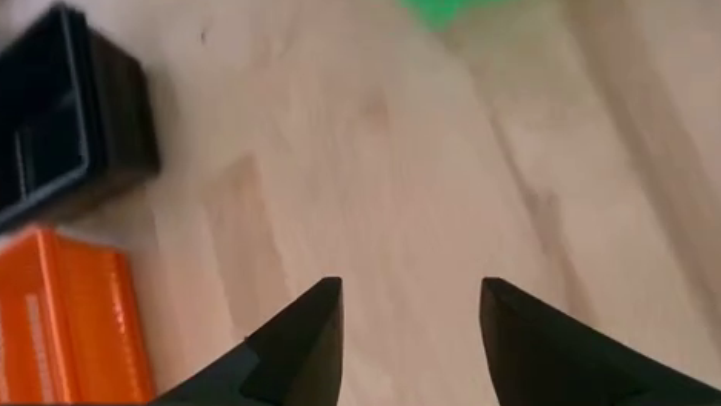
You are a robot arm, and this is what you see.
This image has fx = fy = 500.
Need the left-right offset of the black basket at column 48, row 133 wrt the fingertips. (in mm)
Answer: 264 mm left
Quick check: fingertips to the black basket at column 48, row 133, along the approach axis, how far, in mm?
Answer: Approx. 284 mm
